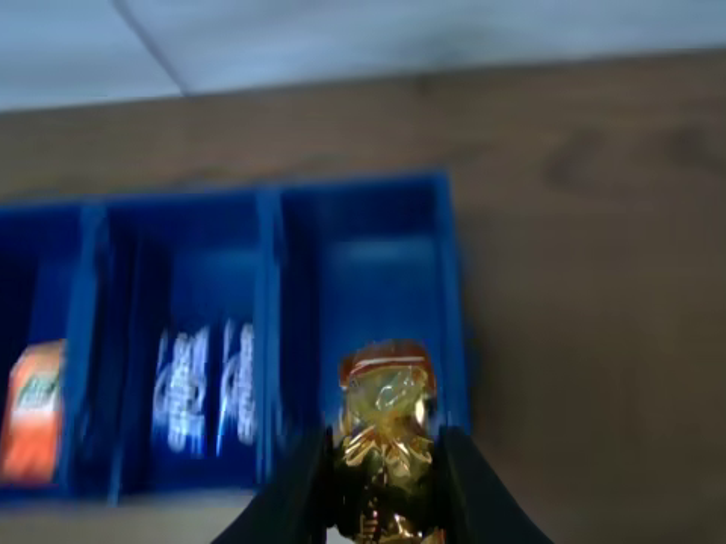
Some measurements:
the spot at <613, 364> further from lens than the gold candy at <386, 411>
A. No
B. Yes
B.
